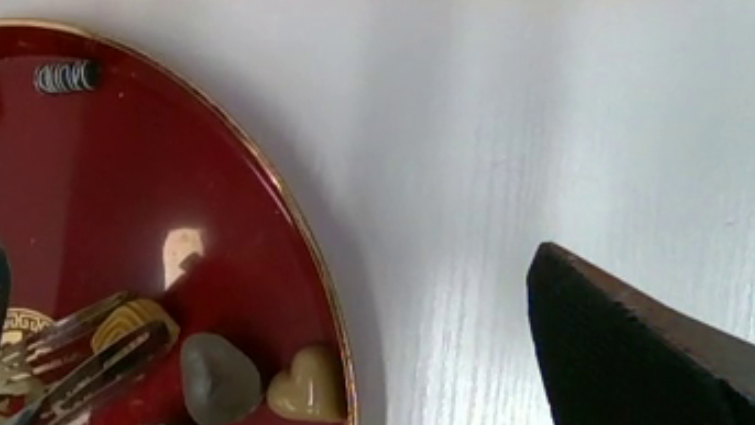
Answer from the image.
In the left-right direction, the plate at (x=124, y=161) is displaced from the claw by 6 centimetres to the left.
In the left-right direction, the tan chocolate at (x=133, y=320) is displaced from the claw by 5 centimetres to the left.
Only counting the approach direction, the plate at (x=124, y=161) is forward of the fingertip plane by 14 centimetres.
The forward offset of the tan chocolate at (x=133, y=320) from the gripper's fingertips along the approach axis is 8 centimetres.
